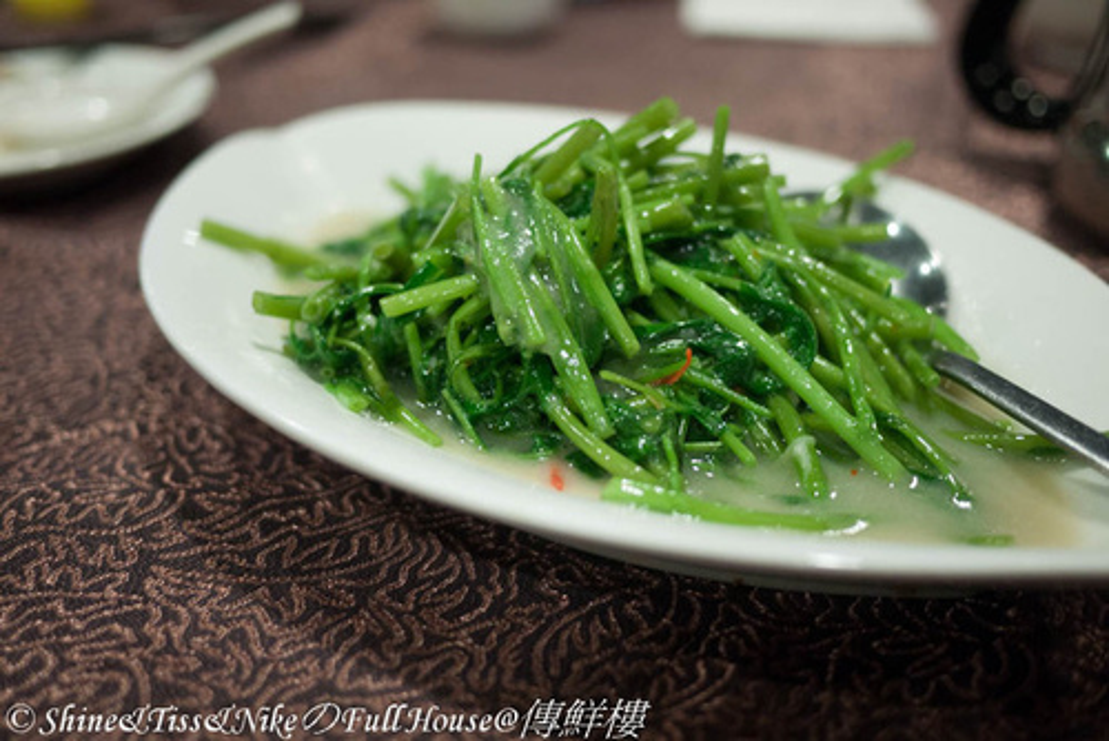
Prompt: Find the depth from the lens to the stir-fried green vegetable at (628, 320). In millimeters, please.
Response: 320mm

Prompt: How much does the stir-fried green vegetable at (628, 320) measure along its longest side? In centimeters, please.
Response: 21cm

